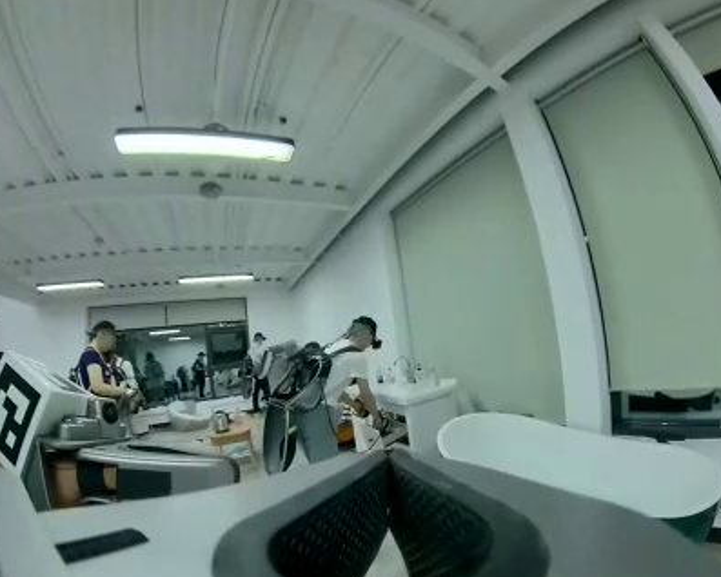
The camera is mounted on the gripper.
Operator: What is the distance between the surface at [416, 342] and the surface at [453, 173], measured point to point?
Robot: around 1.6 m
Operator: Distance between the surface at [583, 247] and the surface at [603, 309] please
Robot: around 0.4 m
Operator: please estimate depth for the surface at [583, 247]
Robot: around 1.2 m
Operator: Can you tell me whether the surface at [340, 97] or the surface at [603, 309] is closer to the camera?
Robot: the surface at [603, 309]
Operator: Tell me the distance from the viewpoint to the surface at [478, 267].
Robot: around 1.9 m
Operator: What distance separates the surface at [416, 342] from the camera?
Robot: around 2.5 m
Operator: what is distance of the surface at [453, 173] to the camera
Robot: around 2.2 m
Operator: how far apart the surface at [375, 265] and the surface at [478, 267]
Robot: around 1.2 m
